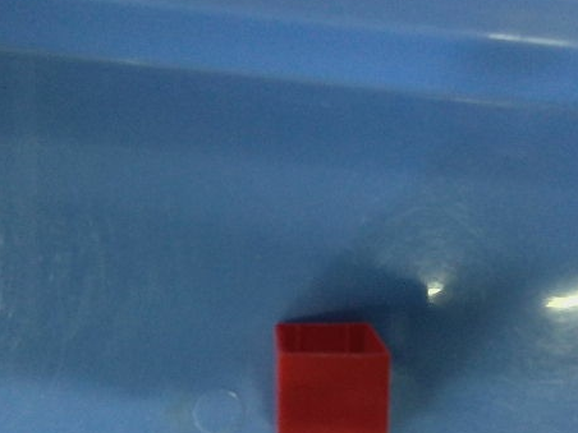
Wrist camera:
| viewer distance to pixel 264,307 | 8 in |
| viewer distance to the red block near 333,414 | 6 in |
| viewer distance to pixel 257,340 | 8 in |
